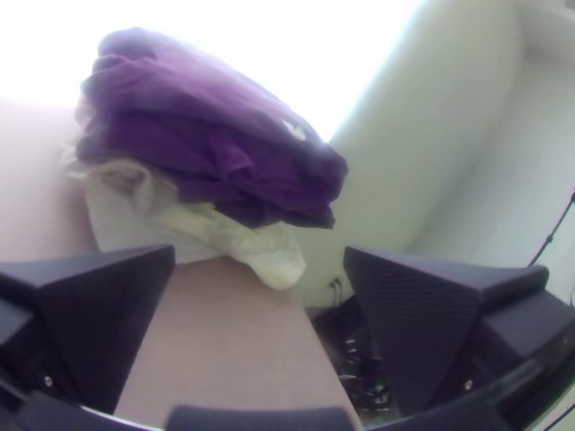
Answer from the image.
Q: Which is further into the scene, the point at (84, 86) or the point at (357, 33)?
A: point at (357, 33)
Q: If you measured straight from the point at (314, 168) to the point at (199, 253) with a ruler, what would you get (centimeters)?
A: 16
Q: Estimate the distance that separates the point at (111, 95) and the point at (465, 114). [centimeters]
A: 131
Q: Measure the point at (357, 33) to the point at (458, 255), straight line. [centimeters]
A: 117
